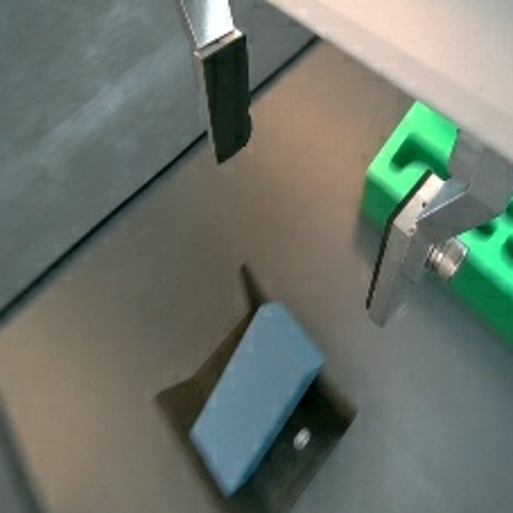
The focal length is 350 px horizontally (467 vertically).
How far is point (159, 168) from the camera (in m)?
0.392
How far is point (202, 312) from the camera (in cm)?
34.4
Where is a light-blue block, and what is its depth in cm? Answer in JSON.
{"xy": [276, 362], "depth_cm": 24.0}
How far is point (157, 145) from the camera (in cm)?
38.9
